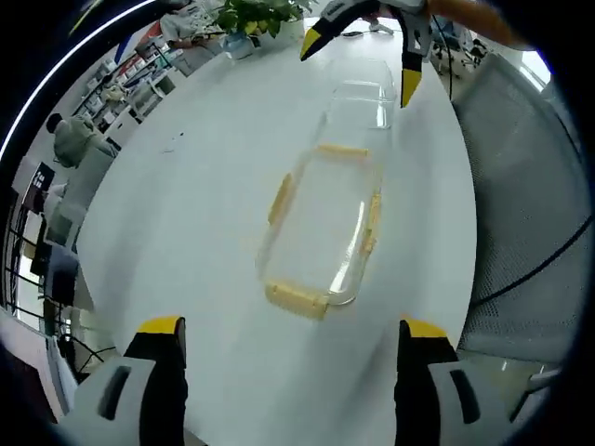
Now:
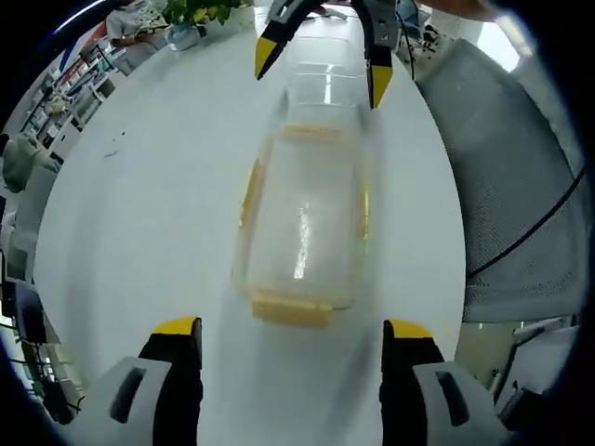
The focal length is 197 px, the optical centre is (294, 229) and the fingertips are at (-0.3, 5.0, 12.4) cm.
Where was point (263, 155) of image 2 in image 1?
[295, 171]
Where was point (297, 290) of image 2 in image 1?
[304, 283]
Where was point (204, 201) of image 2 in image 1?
[243, 202]
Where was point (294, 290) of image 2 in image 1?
[301, 283]
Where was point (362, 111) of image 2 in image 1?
[393, 132]
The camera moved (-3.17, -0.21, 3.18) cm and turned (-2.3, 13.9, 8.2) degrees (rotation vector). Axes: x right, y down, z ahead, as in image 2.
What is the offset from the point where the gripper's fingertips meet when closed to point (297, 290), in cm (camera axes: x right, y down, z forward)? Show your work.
Same point in image 1: (304, 283)
Lens distortion: small
Without the rotation = (304, 283) rotated by (2.3, -13.9, -8.2) degrees = (263, 277)
Disparity in x = 263 - 297 = -34 px
Pixels from centre = 263 - 294 = -31 px
Depth = (focal length × move right - pixels from centre × move ahead) / disparity = (197 × (-3.17) - (-31) × 3.18) / (-34) = (-624.49 - (-98.58)) / (-34) = -525.91 / (-34) = 15.5 cm
Right of the camera = (x - centre x) × depth / focal length = (297 - 294) × 15.5 / 197 = 0.2 cm
Down from the camera = (y - centre y) × depth / focal length = (290 - 229) × 15.5 / 197 = 4.8 cm
From the fingertips = (right, down, depth) - fingertips = (0.2, 4.8, 15.5) - (-0.3, 5.0, 12.4) = (0.5, -0.2, 3.1) cm
Is that point where the fingertips would close? no
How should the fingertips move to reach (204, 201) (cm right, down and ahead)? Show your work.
Same point in image 1: (243, 202)
Lens distortion: too large to triangulate
Depth by eye ≈ 18.8 cm
Right of the camera ≈ -9.3 cm
Down from the camera ≈ -3.0 cm
From the fingertips = (right, down, depth) - fingertips = (-9.3, -3.0, 18.8) - (-0.3, 5.0, 12.4) = (-9.0, -8.0, 6.4) cm
Is that point where the fingertips would close? no
